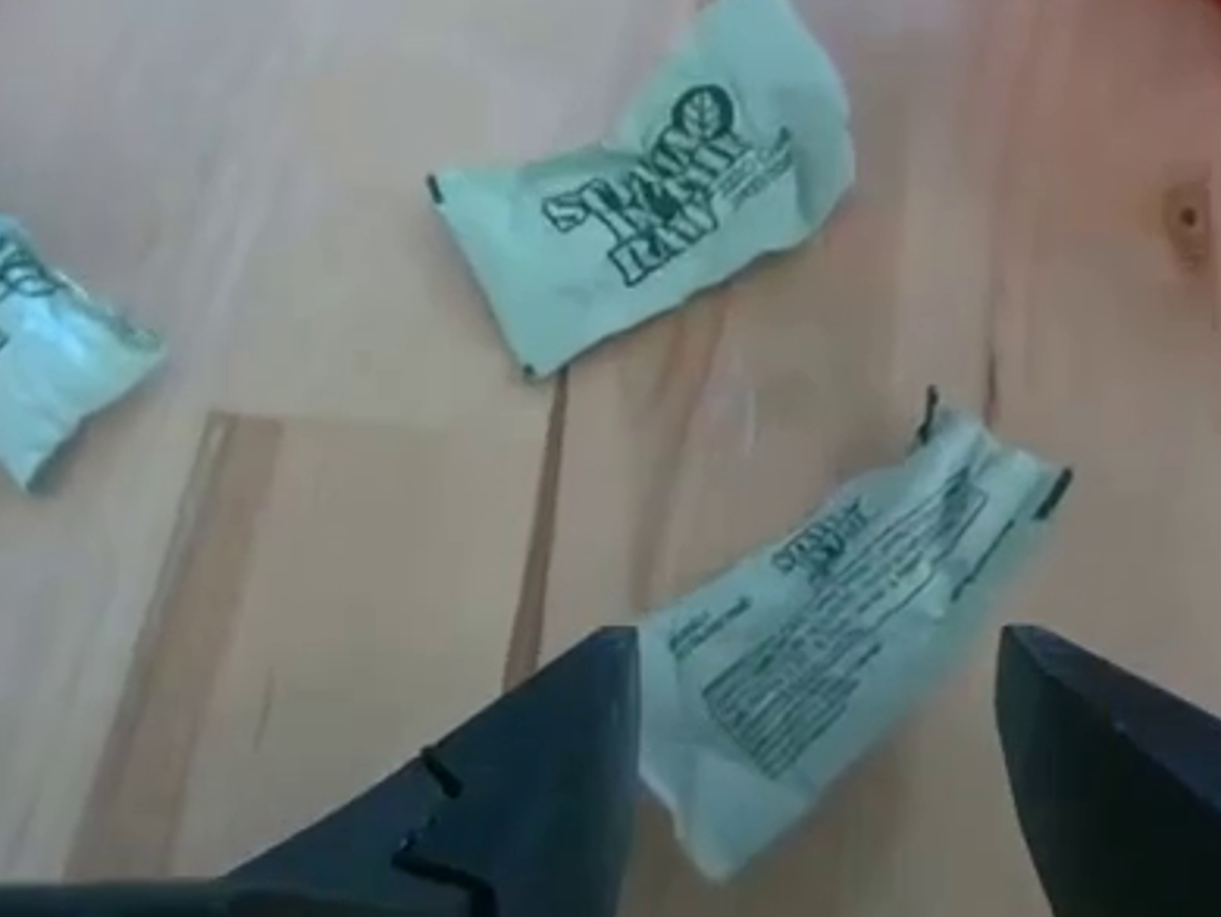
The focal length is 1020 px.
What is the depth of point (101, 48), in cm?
14.8
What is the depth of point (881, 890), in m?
0.110
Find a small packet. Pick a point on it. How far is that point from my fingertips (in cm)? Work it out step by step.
Where the fingertips would meet: at (843, 681), depth ~ 10.9 cm
Small packet: at (602, 230), depth ~ 13.3 cm
Forward = object depth - fingertip depth = 13.3 - 10.9 = 2.4 cm
Right of the fingertips ~ -2.9 cm
Down from the fingertips ~ -5.5 cm
Straight-line distance = sqrt(forward**2 + right**2 + down**2) = sqrt(2.4**2 + (-2.9)**2 + (-5.5)**2) = 6.7 cm
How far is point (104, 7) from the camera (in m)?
0.151
